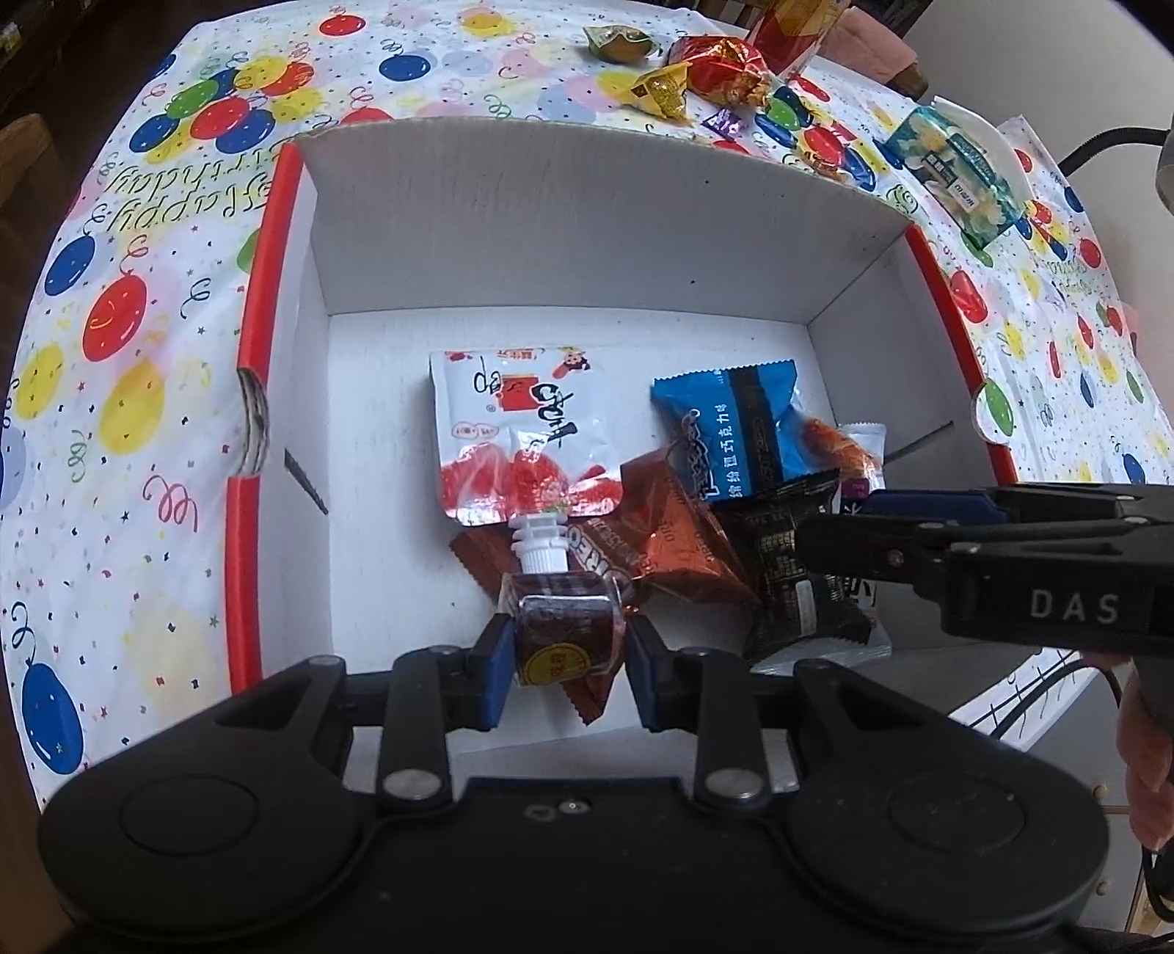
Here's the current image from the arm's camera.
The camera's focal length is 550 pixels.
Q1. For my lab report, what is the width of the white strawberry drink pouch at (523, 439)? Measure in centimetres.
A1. Roughly 6 cm.

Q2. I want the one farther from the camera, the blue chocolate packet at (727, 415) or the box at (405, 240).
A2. The blue chocolate packet, it's more distant.

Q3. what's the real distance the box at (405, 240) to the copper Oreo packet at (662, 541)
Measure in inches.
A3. Close to 6 in.

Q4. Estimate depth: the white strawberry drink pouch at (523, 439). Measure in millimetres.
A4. Depth: 195 mm.

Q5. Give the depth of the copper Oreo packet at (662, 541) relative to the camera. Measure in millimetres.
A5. That's 189 mm.

